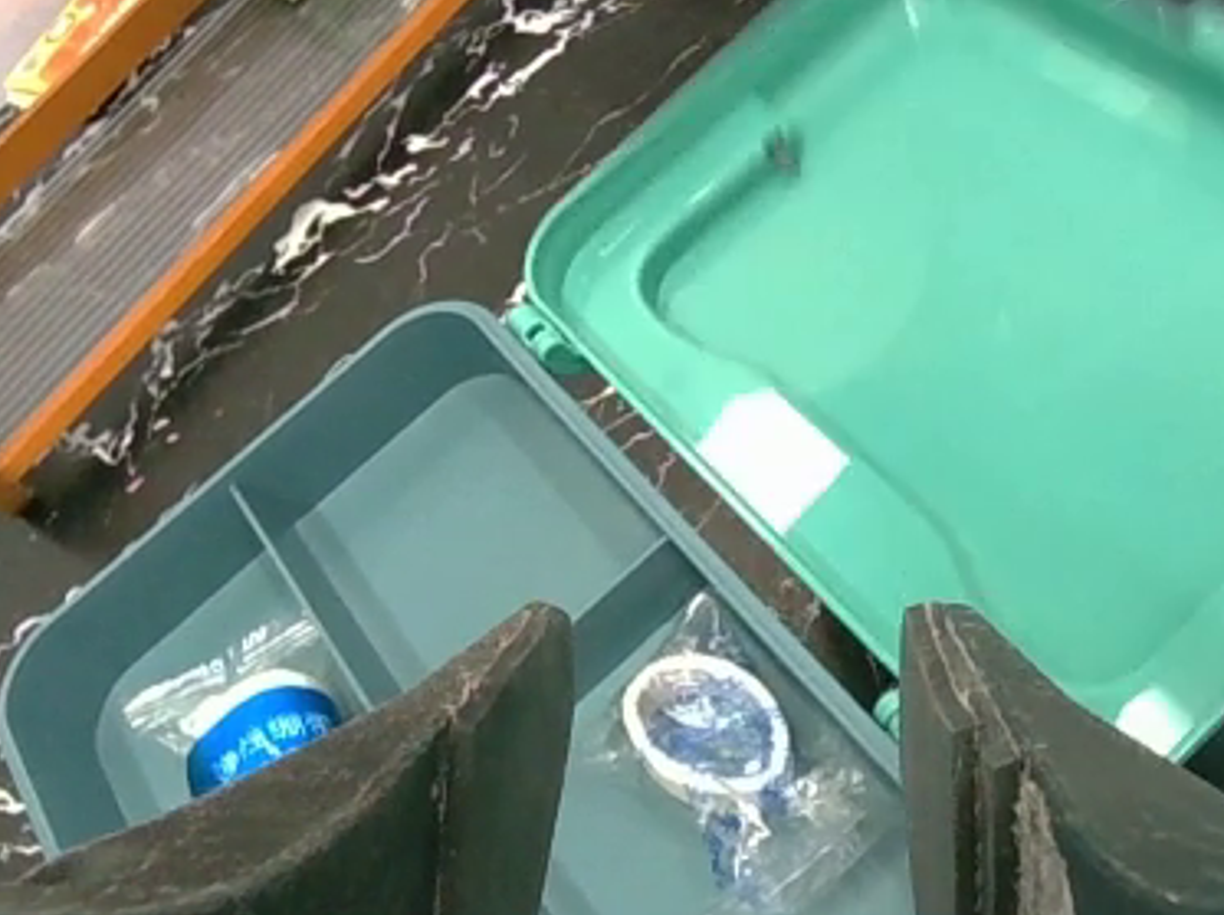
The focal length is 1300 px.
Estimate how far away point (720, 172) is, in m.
0.349
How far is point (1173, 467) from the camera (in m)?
0.283
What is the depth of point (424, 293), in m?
0.523
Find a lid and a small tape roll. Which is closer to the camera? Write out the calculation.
Lid: at (1015, 286), depth ≈ 31.8 cm
Small tape roll: at (680, 677), depth ≈ 27.3 cm
Compare the depths: 27.3 < 31.8
Closer to the camera: small tape roll
